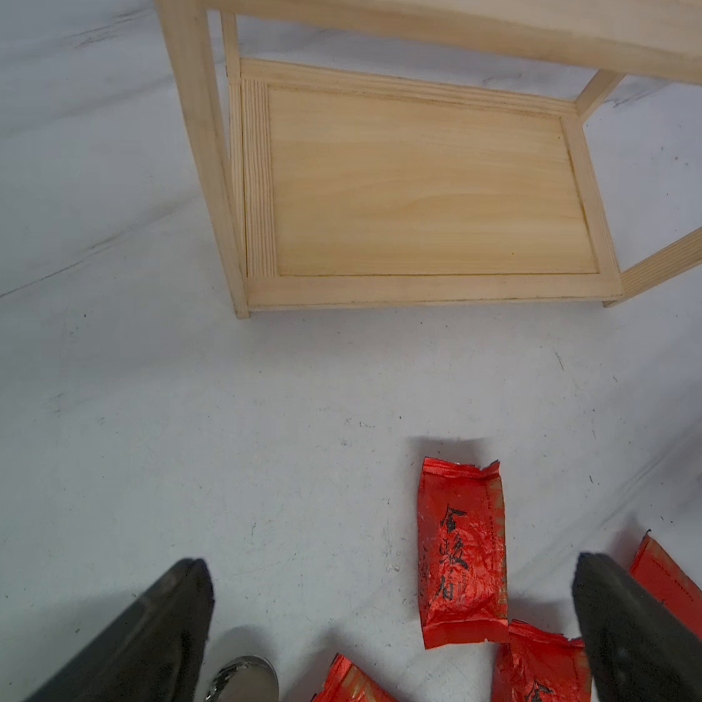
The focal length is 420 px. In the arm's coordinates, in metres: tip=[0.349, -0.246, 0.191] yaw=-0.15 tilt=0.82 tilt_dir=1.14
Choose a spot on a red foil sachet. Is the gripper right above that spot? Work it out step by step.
Red foil sachet: at (541, 667)
Where the gripper would land: (299, 513)
Gap right in the picture ~ 0.139 m
Gap up in the picture ~ -0.078 m
Picture right, in the arm's axes = (cos(yaw), sin(yaw)) = (cos(-0.15), sin(-0.15)) = (0.989, -0.149)
Picture up, in the arm's axes = (-sin(yaw), cos(yaw)) = (0.149, 0.989)
Move = gap right * picture right + gap up * picture up = 0.139 * (0.989, -0.149) + (-0.078) * (0.149, 0.989) = (0.126, -0.098) m
Goal = tip + move = (0.349, -0.246) + (0.126, -0.098) = (0.475, -0.344) m
Length of the move = sqrt(0.126**2 + (-0.098)**2) = 0.160 m
Lined up (within 0.02 m)? 0.160 >= 0.02, so no
